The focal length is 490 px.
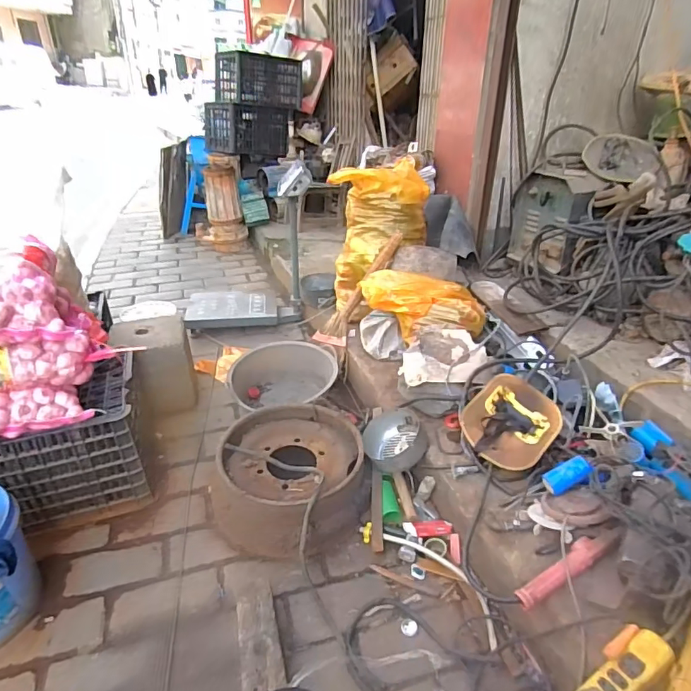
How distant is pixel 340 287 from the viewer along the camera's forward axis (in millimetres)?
2040

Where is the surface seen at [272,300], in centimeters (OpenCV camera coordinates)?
(-36.3, -22.3, 241.9)

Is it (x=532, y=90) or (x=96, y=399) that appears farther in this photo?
(x=532, y=90)

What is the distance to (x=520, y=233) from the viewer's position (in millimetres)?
1972

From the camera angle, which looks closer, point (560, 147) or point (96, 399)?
point (96, 399)

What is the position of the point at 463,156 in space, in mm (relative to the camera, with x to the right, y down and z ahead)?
(479, -768, 1989)

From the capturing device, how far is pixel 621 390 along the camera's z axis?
1.358 metres

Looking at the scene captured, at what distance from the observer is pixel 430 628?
3.547ft

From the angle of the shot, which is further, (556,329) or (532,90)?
(532,90)

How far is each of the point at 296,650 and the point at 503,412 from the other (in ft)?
2.450

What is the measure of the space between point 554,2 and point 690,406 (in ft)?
4.962

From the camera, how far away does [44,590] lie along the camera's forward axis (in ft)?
3.755

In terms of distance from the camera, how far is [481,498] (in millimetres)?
1201

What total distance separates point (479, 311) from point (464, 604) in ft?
2.968

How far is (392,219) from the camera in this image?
185.7 centimetres

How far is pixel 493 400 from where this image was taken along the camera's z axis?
1.288 meters

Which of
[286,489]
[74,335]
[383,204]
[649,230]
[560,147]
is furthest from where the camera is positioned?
[560,147]

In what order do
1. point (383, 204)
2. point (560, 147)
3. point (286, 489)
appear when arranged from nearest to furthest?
point (286, 489) < point (383, 204) < point (560, 147)

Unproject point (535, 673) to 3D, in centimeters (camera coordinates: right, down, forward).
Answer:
(38.1, 65.8, 98.8)

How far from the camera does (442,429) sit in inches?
55.55

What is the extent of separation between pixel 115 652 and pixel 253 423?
2.171 ft

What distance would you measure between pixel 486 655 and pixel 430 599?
0.159m

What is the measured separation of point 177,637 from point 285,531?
1.034ft
